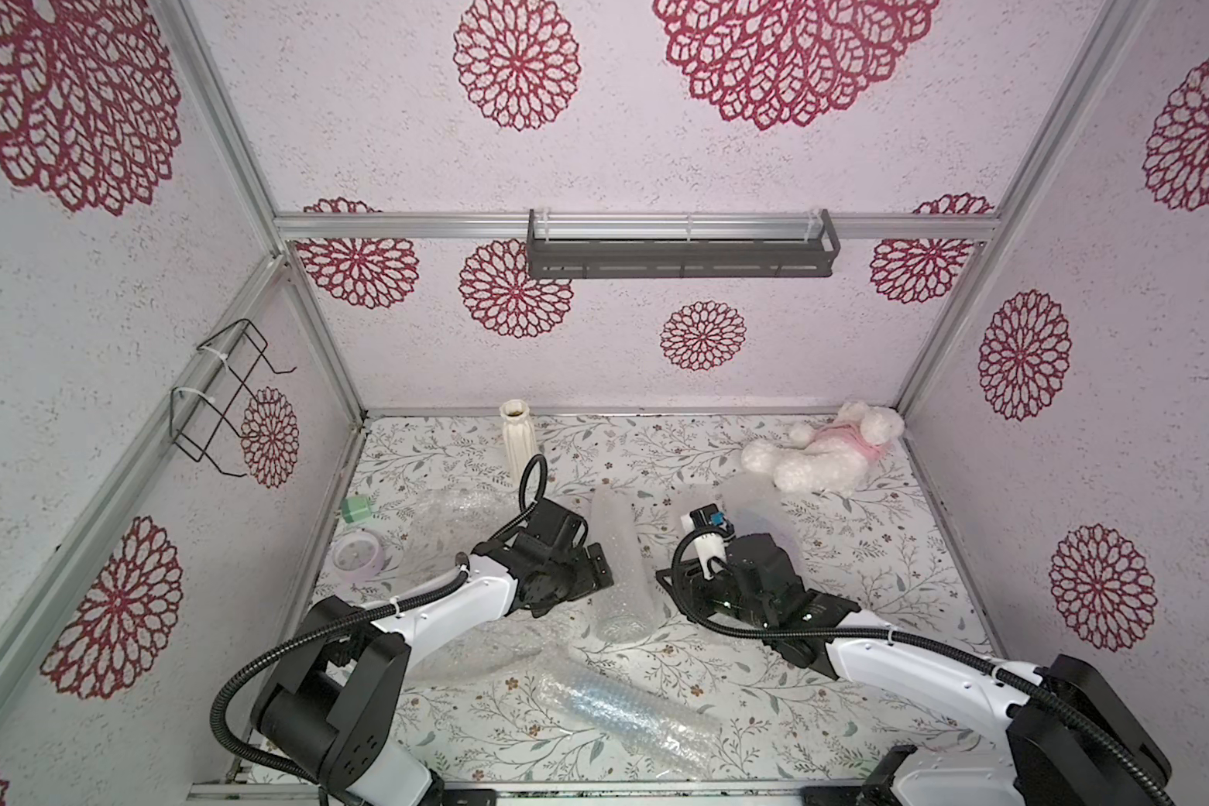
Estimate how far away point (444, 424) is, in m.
1.22
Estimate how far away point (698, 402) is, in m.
1.27
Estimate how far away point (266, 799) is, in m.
0.79
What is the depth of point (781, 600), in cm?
64.9
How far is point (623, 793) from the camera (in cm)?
78.8
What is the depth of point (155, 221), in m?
0.72
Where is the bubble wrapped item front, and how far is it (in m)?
(678, 743), 0.779 m
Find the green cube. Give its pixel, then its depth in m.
(356, 509), 1.065 m
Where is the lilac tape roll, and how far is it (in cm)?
(359, 557), 98.4 cm
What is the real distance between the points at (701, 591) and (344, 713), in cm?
44.8
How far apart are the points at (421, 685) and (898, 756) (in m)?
0.65
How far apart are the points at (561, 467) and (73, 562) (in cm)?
72.9
